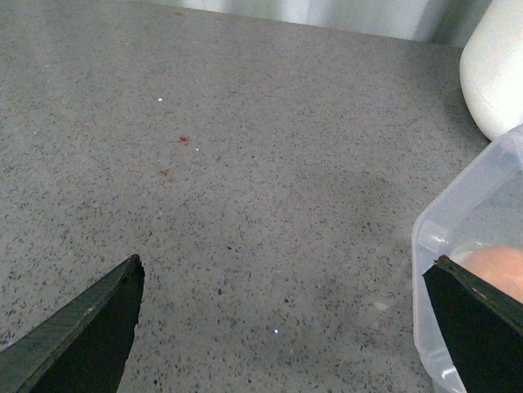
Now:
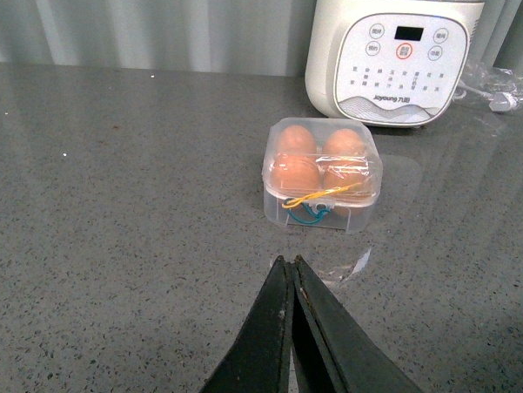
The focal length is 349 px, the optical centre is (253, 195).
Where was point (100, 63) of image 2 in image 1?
out of view
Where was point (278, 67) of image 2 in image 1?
[402, 29]
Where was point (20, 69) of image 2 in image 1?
[54, 2]
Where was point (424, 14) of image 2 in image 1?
out of view
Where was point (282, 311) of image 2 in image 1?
on the gripper
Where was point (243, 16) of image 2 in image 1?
out of view
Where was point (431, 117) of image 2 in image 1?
out of view
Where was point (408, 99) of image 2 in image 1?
out of view
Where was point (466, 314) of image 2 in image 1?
out of view
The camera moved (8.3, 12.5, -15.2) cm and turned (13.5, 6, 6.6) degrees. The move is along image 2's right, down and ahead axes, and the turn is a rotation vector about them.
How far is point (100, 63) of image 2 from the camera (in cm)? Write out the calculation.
In image 1: out of view, so can't triangulate
Depth ~ 71.4 cm
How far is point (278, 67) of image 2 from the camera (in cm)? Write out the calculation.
In image 1: (402, 29)
Lens distortion: small
Corrected for the turn = (402, 29) rotated by (-13.5, -6, -6.6) degrees = (337, 113)
Parallax in x = 337 - 278 = 59 px
Pixels from centre = 337 - 253 = 84 px
Depth = (focal length * move right - pixels from centre * move ahead) / parallax = (349 * 8.3 - 84 * (-15.2)) / 59 = (2896.7 - (-1276.8)) / 59 = 4173.5 / 59 = 70.7 cm
